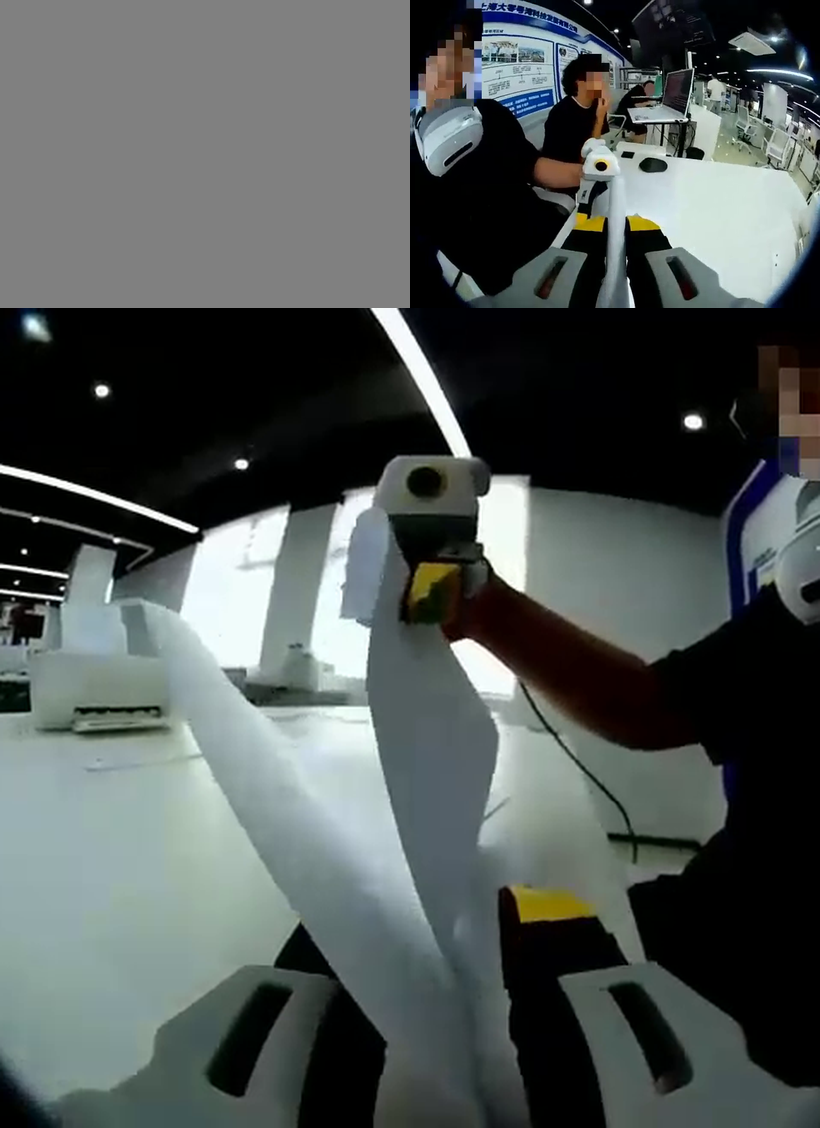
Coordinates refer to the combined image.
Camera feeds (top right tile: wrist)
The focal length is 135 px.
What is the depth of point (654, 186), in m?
0.388
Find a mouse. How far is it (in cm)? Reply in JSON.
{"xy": [654, 165], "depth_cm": 46.4}
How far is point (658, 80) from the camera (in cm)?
124.8
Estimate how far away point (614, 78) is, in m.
3.783
